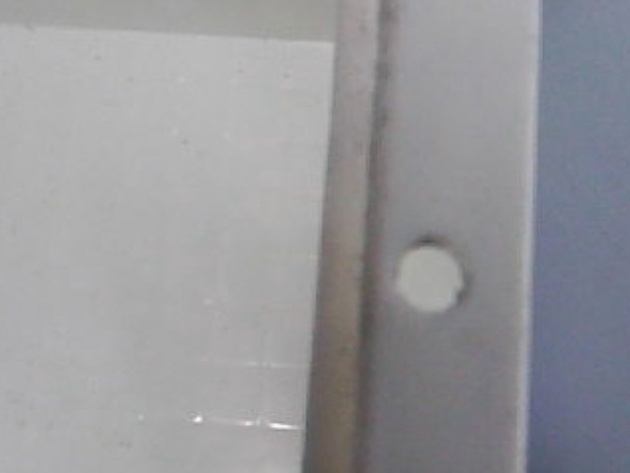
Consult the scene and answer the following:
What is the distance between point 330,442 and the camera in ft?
0.267

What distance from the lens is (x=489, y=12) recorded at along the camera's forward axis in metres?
0.084

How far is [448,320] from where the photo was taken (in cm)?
7.7

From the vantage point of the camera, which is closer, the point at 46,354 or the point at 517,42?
the point at 517,42

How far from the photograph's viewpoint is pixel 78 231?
0.410 metres

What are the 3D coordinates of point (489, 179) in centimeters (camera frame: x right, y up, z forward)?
(1.4, 0.5, 8.0)

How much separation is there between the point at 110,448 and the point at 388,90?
30.9 cm

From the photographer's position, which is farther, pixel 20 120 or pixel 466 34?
pixel 20 120

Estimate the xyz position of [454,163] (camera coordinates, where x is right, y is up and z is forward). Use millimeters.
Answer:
(11, 6, 80)

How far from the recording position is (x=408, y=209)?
79 mm

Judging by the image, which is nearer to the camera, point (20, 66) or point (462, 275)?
point (462, 275)

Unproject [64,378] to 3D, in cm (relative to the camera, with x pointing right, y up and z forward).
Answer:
(-9.4, -5.4, 38.2)

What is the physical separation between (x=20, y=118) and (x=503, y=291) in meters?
0.388

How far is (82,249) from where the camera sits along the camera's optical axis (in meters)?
0.406

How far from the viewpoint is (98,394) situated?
0.378 m

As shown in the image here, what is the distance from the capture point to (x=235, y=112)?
1.382ft

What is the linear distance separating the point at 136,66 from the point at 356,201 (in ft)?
1.215

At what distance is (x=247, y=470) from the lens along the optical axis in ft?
1.160

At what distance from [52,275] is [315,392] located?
33.2 centimetres

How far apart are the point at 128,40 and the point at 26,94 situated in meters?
0.049

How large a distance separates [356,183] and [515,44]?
0.059ft
